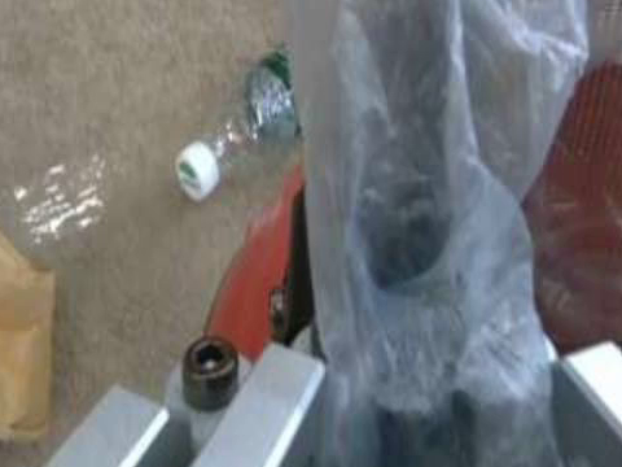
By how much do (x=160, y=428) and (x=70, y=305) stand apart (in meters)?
0.407

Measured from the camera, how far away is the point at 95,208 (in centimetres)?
49.1

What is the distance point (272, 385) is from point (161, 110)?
48.6 cm

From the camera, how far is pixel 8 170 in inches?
18.45

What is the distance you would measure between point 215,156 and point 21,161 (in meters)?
0.150

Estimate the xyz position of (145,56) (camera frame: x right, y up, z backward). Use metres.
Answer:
(-0.145, 0.117, -0.557)

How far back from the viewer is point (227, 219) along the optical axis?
1.763ft

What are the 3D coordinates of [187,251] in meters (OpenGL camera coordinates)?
(-0.099, -0.010, -0.516)

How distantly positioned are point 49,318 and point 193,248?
150mm

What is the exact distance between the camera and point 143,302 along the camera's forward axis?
0.487 meters

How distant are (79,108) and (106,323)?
136 millimetres

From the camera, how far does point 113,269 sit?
483mm

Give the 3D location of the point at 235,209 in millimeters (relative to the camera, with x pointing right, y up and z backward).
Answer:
(-64, 16, -541)

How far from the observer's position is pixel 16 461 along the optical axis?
1.355ft

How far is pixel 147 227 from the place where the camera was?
19.92 inches

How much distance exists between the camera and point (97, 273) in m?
0.476

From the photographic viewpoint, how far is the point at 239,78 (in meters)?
0.595
